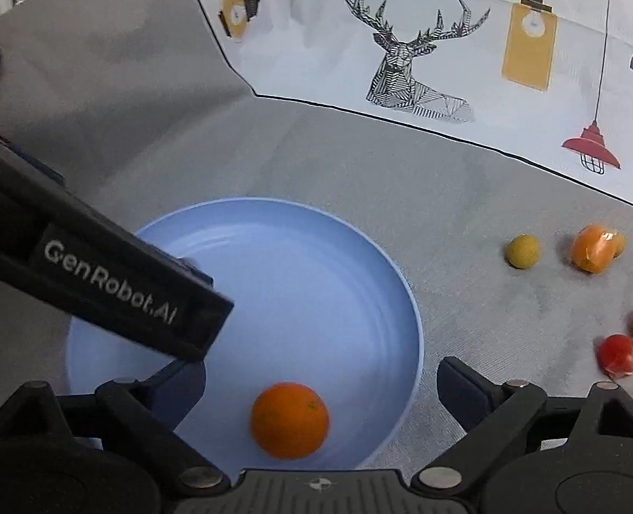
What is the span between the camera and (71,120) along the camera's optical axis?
241 mm

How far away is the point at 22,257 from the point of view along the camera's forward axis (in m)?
0.061

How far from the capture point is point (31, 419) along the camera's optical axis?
0.071m

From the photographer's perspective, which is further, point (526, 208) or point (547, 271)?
point (526, 208)

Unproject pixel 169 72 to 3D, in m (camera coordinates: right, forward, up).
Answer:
(-0.134, 0.327, 0.169)

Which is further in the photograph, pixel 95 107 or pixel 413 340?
pixel 95 107

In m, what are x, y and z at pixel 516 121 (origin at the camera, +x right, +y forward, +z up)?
(0.230, 0.410, 0.157)

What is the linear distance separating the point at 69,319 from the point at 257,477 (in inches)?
8.74

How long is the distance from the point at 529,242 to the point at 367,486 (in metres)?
0.276

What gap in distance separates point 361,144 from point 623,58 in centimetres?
36.8

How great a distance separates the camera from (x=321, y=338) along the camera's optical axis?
9.06 inches

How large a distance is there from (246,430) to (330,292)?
9.8 centimetres

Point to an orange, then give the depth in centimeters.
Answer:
(290, 418), 17.5 centimeters

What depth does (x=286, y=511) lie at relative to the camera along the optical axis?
0.162 feet

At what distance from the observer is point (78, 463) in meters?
0.054

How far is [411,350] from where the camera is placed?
20.9 cm

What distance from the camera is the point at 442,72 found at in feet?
1.425

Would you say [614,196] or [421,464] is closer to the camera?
[421,464]
